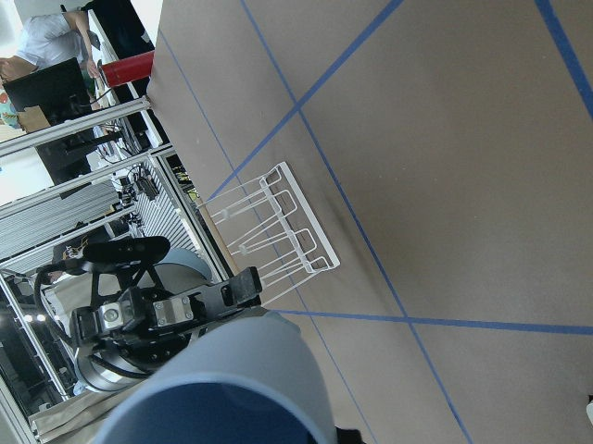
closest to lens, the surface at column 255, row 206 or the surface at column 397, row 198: the surface at column 397, row 198
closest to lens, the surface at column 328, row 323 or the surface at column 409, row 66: the surface at column 409, row 66
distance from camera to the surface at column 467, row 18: 397 mm
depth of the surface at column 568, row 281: 433 mm
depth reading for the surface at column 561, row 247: 423 mm
